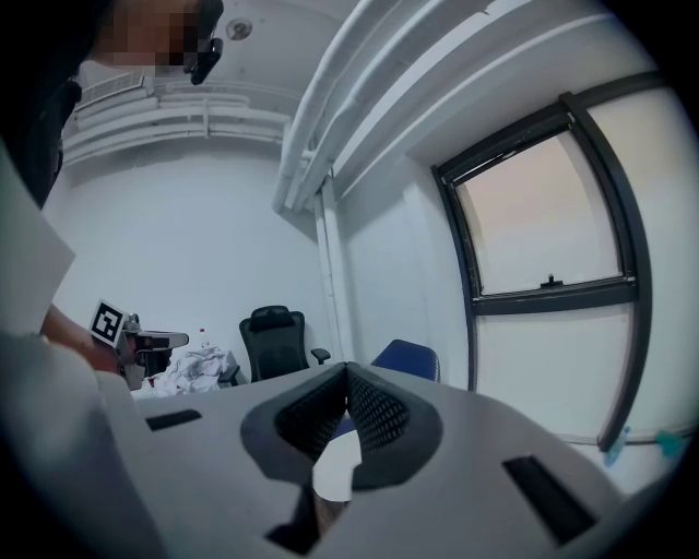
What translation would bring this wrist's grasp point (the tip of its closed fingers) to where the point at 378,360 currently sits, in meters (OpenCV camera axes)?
(0.156, 0.373, 0.697)

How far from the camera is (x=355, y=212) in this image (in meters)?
1.238

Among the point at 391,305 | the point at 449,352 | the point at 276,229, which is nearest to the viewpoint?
the point at 449,352

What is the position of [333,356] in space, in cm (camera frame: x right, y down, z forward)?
(-13.1, 63.1, 127.3)

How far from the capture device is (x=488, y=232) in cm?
74.3

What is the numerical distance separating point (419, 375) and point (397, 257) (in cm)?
62.6

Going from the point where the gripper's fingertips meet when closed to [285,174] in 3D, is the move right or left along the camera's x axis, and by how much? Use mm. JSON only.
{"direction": "left", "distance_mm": 443}

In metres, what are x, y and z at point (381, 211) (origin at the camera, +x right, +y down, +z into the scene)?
(0.204, -0.434, 1.003)

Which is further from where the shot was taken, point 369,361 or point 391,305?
point 369,361

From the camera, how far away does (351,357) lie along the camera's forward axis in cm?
108.9

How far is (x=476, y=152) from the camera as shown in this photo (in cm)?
64.5

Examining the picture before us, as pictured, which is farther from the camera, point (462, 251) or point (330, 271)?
point (330, 271)

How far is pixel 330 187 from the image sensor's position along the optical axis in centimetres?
118.5

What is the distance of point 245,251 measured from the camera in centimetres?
124.8

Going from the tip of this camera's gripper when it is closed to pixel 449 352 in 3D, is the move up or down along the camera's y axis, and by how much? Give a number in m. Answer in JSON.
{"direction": "down", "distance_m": 0.294}

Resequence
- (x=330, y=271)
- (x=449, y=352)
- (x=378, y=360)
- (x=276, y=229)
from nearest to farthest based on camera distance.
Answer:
1. (x=449, y=352)
2. (x=378, y=360)
3. (x=330, y=271)
4. (x=276, y=229)

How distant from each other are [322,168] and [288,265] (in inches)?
33.36

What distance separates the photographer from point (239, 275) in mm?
1202

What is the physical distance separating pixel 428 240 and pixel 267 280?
1236 millimetres

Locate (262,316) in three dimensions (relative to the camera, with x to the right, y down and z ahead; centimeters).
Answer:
(-65.0, 27.7, 113.9)

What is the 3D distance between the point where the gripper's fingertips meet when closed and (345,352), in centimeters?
107.2

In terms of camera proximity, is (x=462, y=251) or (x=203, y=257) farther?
(x=203, y=257)

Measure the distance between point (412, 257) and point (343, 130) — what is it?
796mm

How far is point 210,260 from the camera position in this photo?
1.087 m

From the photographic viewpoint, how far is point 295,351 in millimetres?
1181

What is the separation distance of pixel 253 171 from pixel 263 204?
401mm

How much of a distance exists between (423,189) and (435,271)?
0.436 metres
